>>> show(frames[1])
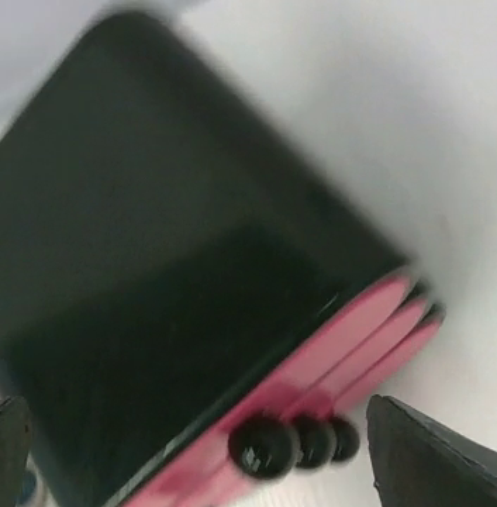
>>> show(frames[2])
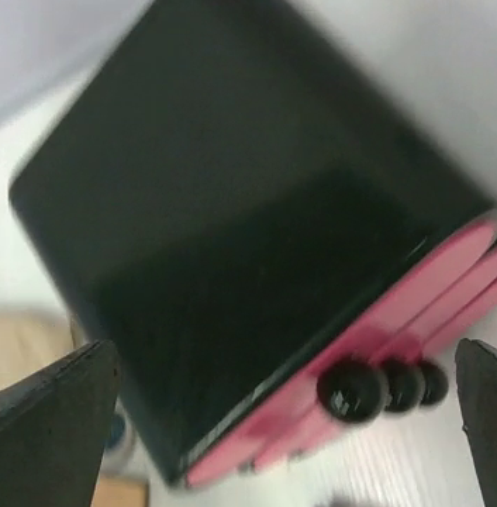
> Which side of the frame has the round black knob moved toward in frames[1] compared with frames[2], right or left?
left
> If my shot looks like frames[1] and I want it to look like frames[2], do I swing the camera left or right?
left
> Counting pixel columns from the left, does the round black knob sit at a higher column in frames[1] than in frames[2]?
no
